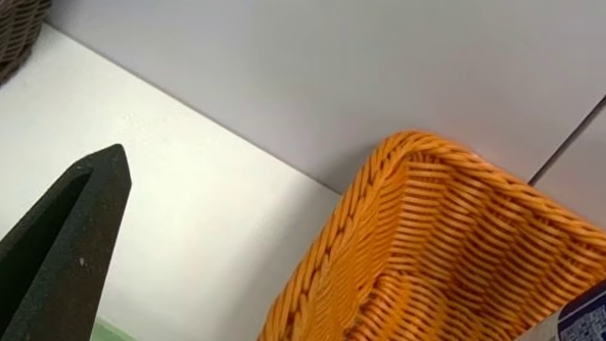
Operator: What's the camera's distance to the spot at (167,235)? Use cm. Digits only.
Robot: 39.1
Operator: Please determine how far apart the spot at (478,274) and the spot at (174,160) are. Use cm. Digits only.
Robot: 20.3
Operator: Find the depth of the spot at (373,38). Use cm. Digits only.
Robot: 36.0
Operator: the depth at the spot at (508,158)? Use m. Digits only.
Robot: 0.371
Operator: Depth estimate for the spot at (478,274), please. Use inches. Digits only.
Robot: 15.5
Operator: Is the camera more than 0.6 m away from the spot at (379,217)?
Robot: No
